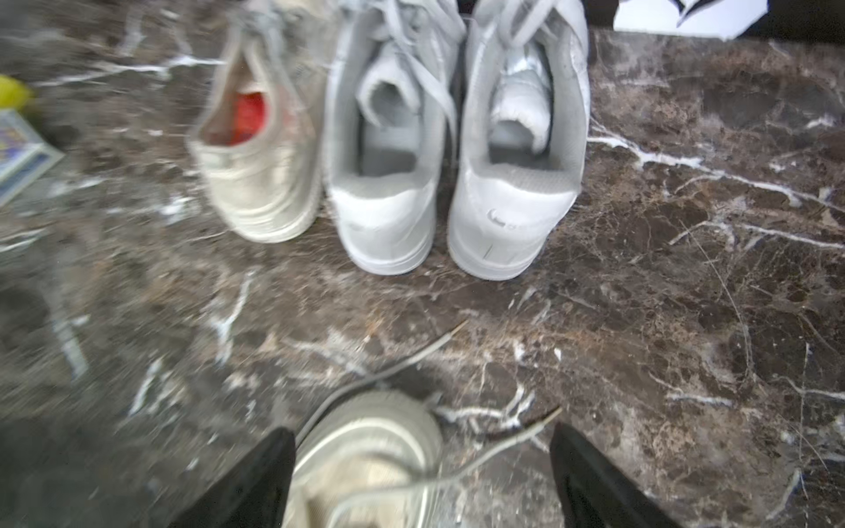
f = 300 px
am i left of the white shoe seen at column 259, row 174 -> no
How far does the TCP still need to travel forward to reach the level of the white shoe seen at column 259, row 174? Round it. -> 6 inches
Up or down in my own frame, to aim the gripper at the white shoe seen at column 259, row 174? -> up
